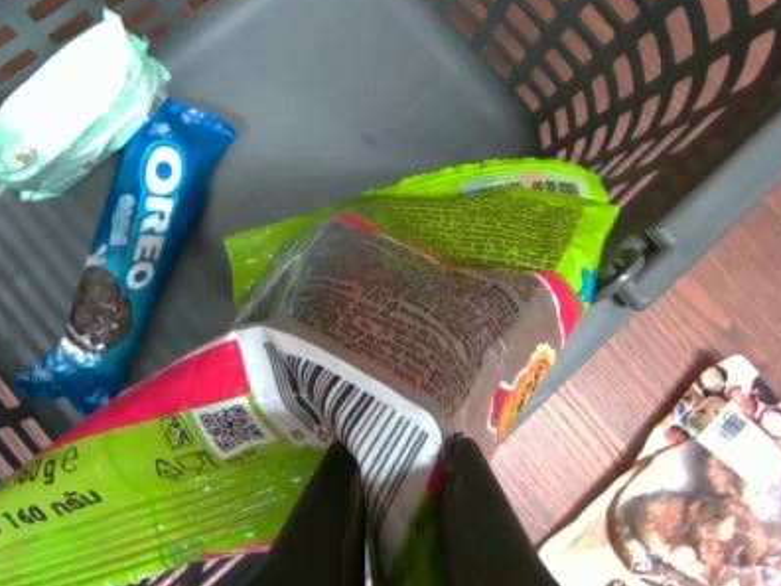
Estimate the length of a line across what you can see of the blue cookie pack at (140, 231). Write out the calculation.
True size ≈ 18.5 cm
Edge pixels: (65, 395), (197, 110)
Size in the image = √((197 − 65)² + (395 − 110)²) = 314 px
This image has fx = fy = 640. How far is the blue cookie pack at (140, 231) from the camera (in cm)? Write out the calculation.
Depth = focal length × true size / size in the image = 640 × 18.5 / 314 = 37.7 cm
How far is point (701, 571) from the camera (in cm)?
39.8
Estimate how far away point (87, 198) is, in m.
0.404
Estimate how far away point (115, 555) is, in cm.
11.3
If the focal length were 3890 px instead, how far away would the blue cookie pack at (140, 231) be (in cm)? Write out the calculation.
Depth = focal length × true size / size in the image = 3890 × 18.5 / 314 = 229.2 cm
